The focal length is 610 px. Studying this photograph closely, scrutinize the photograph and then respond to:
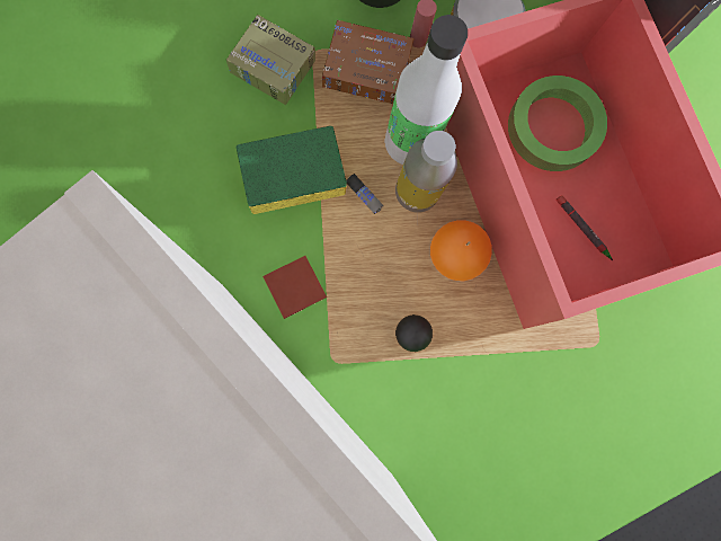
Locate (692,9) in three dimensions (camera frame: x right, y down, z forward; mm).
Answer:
(326, -256, 612)

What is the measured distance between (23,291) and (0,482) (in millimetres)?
87

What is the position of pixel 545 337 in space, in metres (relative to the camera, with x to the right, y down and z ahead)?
(0.206, 0.075, 0.688)

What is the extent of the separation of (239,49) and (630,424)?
23.69 inches

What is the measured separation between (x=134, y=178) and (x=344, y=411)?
1.159ft

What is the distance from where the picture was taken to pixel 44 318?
286 mm

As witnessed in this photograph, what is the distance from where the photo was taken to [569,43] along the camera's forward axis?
2.321 feet

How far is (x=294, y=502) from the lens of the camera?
278 millimetres

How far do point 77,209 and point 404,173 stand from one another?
0.385 metres

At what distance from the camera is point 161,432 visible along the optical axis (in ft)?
0.919

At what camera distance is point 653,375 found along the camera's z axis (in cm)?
68.8

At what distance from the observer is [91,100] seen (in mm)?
707

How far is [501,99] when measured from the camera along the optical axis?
0.731m

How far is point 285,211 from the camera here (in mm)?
697

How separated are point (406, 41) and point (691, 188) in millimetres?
345

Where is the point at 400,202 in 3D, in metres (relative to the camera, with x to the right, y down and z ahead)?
(0.045, -0.078, 0.700)

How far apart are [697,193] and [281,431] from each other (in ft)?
1.749

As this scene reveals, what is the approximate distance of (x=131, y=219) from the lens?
29.6cm
